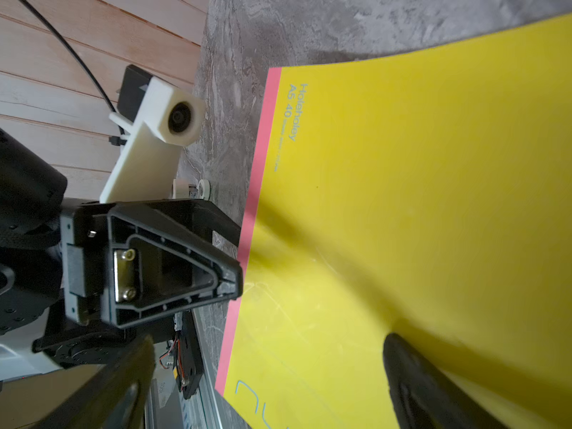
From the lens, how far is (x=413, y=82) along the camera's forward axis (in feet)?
0.310

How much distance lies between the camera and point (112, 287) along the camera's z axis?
0.386 feet

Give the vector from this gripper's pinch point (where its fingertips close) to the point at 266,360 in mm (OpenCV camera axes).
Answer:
(-8, 35, 54)

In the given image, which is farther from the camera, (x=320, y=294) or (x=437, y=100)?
(x=320, y=294)

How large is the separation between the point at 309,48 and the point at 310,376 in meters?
0.182

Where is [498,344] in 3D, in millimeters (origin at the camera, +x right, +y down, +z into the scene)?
(64, 36, 77)

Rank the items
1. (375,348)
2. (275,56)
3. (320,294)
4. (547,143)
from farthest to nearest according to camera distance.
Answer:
(275,56) > (320,294) > (375,348) > (547,143)

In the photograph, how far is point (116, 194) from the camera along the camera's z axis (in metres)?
0.140

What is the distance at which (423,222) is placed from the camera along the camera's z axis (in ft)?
0.300

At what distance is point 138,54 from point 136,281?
448mm

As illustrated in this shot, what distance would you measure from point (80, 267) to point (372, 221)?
0.469 feet

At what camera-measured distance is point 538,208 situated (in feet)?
0.232

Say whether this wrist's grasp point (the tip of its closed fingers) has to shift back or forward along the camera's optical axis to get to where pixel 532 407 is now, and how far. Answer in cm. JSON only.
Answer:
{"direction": "back", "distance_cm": 2.3}

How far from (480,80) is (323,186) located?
6.7cm

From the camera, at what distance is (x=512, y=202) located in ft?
0.244

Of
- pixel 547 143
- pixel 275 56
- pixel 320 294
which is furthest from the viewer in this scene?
pixel 275 56

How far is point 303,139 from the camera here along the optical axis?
130mm

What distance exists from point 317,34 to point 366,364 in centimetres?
17.0

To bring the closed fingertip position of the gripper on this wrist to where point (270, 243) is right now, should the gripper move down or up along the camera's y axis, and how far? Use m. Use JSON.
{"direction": "up", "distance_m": 0.033}

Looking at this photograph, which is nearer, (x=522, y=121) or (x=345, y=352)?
(x=522, y=121)

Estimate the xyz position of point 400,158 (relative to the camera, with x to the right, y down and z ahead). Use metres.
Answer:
(0.044, -0.021, 0.097)

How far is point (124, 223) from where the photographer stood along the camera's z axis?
0.119 m

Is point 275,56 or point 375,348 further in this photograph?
point 275,56

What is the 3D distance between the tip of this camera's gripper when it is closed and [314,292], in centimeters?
4.0

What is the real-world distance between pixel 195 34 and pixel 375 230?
49.9 centimetres

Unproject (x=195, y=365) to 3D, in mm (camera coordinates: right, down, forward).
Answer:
(-108, 166, 277)

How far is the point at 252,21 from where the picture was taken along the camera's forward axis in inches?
8.73
